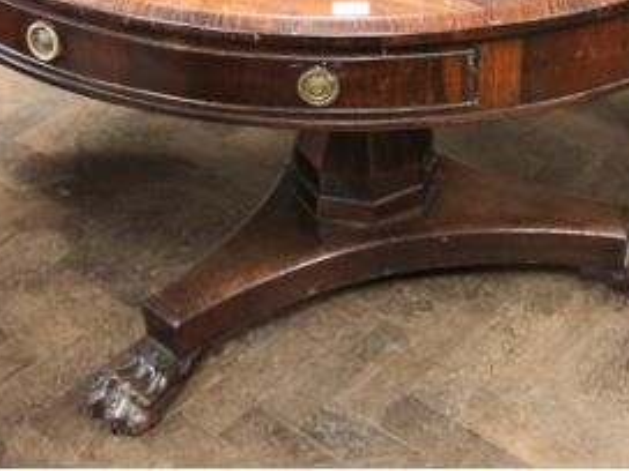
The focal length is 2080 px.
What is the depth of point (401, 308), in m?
3.26
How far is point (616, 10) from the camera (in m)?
2.37
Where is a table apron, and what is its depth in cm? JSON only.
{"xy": [364, 63], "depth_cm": 235.4}
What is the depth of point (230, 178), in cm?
358.3
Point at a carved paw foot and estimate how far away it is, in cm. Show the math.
Position in the image: (137, 389)
Edges: (98, 419), (174, 356)
Size in the image = √((174 - 98)² + (419 - 356)²) = 99 px
True size ≈ 14.3 cm
Distance from the camera = focal length × true size / size in the image = 2080 × 14.3 / 99 = 300.4 cm
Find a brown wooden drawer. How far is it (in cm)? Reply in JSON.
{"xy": [213, 68], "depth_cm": 237.1}
